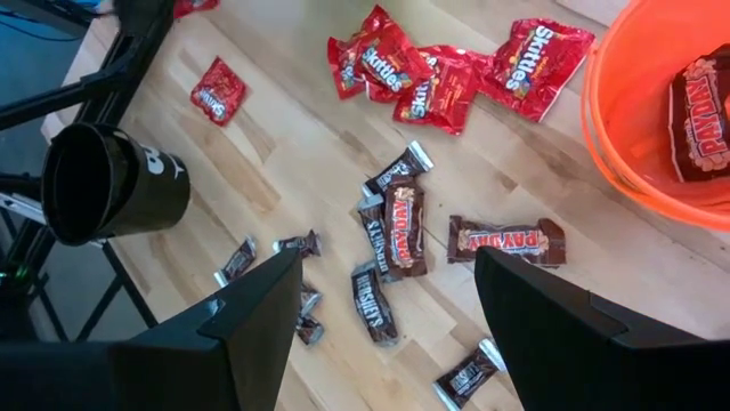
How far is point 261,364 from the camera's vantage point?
7.4 cm

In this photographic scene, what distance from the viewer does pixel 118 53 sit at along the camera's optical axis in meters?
0.56

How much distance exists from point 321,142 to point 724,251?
0.36 metres

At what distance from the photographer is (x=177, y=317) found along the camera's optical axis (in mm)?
65

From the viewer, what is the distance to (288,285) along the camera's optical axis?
0.292 ft

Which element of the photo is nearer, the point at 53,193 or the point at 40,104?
the point at 53,193

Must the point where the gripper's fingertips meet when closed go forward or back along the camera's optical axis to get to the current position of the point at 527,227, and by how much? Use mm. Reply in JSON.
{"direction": "forward", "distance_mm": 195}

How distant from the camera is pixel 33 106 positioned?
0.49 m

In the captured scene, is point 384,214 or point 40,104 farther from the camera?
point 40,104

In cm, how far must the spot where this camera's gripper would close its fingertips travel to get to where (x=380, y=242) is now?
26.2

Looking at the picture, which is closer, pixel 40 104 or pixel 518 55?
pixel 518 55

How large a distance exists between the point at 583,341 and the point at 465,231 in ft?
0.89

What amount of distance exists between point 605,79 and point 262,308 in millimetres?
243

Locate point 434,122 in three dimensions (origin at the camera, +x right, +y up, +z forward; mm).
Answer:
(68, 77, 355)

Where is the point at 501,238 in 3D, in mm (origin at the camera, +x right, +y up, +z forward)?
(115, -30, 309)

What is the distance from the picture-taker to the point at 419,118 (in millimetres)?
361

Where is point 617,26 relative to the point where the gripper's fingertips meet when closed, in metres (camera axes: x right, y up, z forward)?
(0.130, 0.116, 0.093)

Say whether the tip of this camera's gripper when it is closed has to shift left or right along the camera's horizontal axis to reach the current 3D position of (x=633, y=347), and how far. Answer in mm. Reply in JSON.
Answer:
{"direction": "right", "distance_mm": 30}

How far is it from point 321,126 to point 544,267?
10.59 inches

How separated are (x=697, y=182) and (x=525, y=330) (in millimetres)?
276

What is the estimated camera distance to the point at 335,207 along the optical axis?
1.334 feet

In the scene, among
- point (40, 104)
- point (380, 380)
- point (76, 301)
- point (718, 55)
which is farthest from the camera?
point (76, 301)

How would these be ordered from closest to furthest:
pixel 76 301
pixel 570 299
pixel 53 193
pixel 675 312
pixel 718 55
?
pixel 570 299 < pixel 718 55 < pixel 675 312 < pixel 53 193 < pixel 76 301

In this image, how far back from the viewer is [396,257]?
344mm

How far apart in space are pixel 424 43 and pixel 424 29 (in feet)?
0.05

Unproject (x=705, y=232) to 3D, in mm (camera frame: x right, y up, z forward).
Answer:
(251, -22, 268)

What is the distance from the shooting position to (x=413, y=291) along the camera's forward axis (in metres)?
0.36
